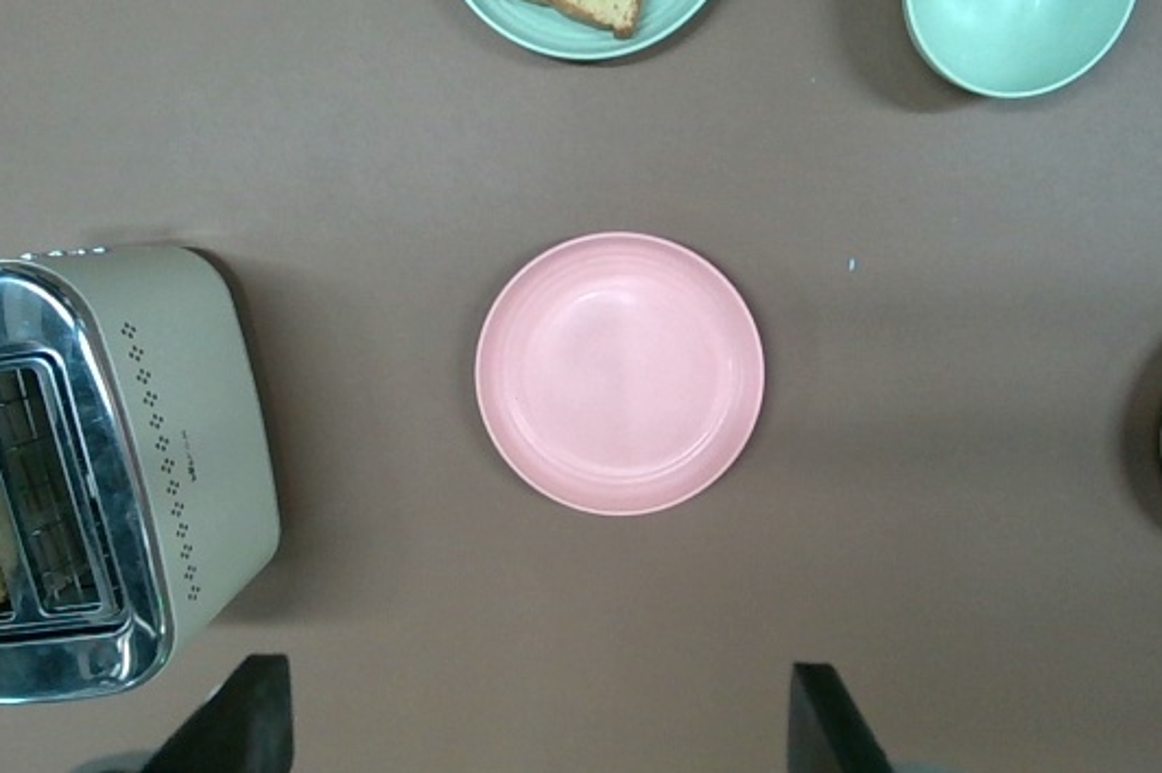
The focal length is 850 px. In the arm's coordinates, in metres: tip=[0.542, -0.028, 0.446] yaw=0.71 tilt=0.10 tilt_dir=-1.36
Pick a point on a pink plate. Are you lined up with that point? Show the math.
Pink plate: at (619, 372)
Going straight down, the gripper lands at: (609, 369)
Offset right in the image: about 0.007 m
Offset up in the image: about -0.003 m
Image right, in the arm's axes = (cos(yaw), sin(yaw)) = (cos(0.71), sin(0.71)) = (0.758, 0.652)
Image up, in the arm's axes = (-sin(yaw), cos(yaw)) = (-0.652, 0.758)
Move = offset right * image right + offset up * image up = 0.007 * (0.758, 0.652) + (-0.003) * (-0.652, 0.758) = (0.007, 0.002) m
Target = tip + move = (0.542, -0.028) + (0.007, 0.002) = (0.549, -0.026) m
Length of the move = sqrt(0.007^2 + 0.002^2) = 0.007 m
Lined up (within 0.02 m)? 0.007 < 0.02, so yes
